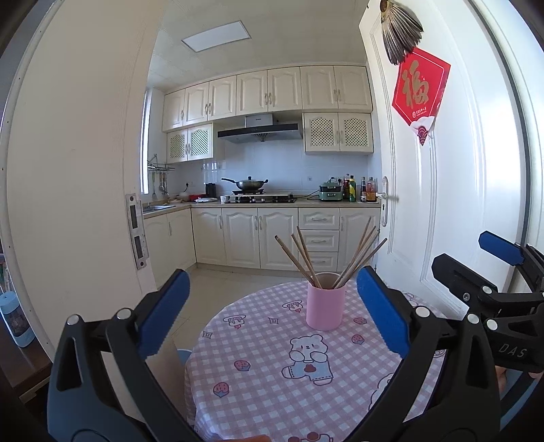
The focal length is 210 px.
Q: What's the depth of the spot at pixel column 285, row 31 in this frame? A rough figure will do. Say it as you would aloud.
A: four feet
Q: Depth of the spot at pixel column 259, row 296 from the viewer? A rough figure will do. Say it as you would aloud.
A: two feet
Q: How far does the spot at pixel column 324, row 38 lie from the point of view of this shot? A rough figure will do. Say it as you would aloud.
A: five feet
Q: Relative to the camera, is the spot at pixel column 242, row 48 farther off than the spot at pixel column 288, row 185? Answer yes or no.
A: no
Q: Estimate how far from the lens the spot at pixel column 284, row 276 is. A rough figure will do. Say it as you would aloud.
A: seven feet
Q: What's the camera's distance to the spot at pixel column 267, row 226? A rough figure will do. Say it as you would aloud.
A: seven feet
